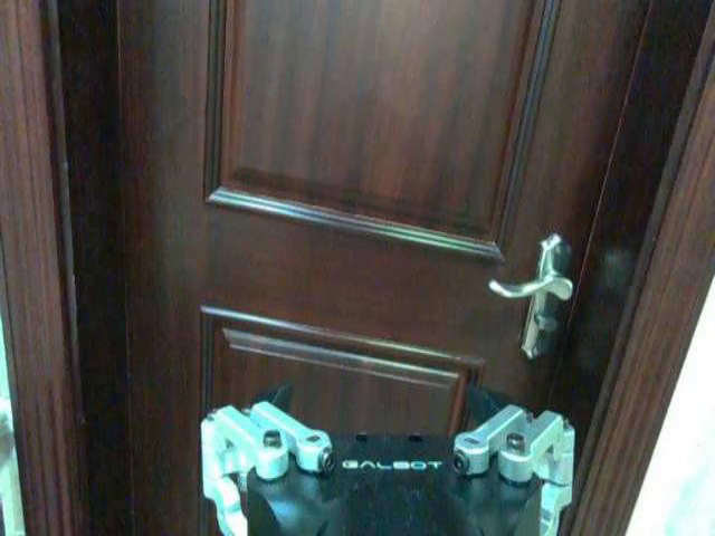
Q: i need the depth for the spot at 560,293
Give it in centimetres.
A: approx. 50.9 cm
Q: If I'm looking through this camera, how far away is the spot at 551,438, in centimetres?
A: approx. 14.3 cm
Q: What's the depth to the spot at 362,471, in centimetres?
A: approx. 14.3 cm
Q: Please report how much more distance separates the camera from the spot at 620,338 than from the spot at 440,468. Give it in centimetres.
A: approx. 32.1 cm
